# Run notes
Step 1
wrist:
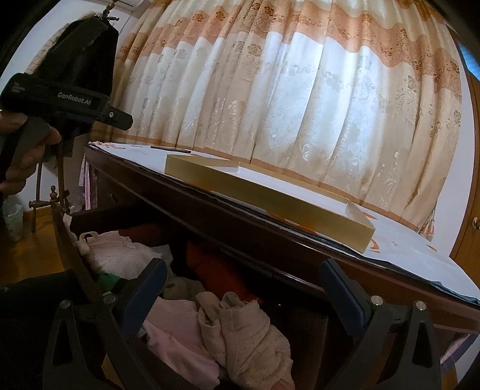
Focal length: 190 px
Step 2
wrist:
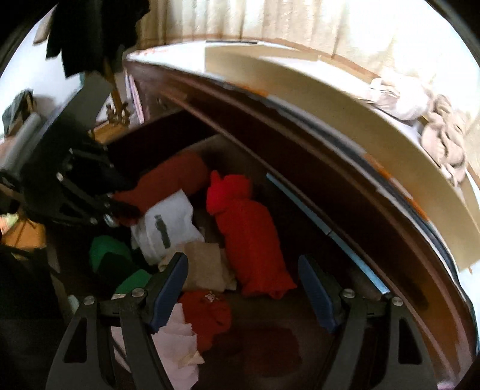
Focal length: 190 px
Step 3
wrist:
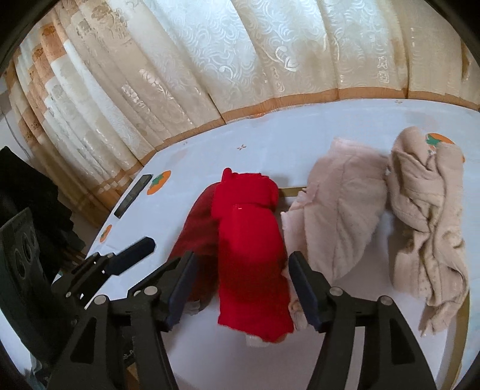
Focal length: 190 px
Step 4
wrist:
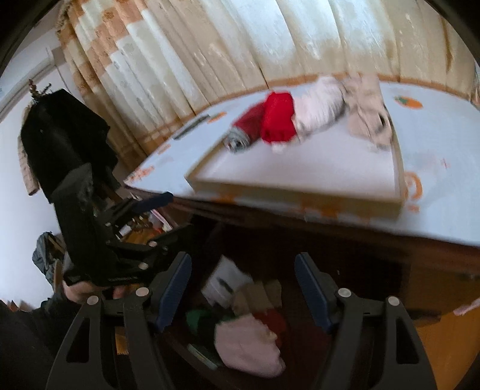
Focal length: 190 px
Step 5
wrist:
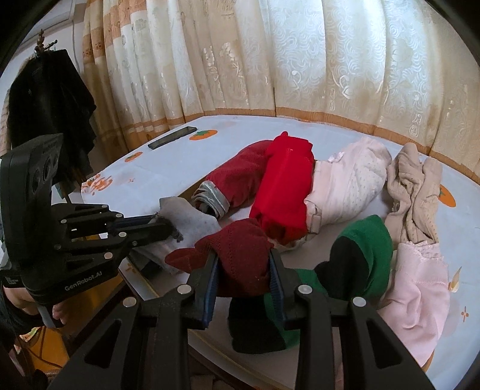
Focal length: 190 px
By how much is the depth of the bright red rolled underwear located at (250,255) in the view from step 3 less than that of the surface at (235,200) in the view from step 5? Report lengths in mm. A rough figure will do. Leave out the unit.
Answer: 77
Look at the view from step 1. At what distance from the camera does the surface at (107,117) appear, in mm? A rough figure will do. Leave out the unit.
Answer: 126
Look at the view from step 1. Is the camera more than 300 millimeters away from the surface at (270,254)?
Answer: no
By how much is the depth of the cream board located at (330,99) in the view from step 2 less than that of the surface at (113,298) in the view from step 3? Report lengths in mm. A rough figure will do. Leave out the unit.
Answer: 169
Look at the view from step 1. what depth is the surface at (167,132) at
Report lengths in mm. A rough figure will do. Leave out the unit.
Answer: 911
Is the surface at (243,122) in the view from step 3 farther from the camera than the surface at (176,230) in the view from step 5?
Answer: yes
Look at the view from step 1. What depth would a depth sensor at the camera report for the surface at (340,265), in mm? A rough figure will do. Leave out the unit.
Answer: 160
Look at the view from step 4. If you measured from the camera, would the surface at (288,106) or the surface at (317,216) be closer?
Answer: surface at (317,216)
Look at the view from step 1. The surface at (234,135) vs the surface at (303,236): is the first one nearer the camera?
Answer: no
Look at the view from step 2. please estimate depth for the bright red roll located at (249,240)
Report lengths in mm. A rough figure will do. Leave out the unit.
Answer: 173
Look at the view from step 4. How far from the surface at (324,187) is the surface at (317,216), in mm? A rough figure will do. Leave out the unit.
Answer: 44
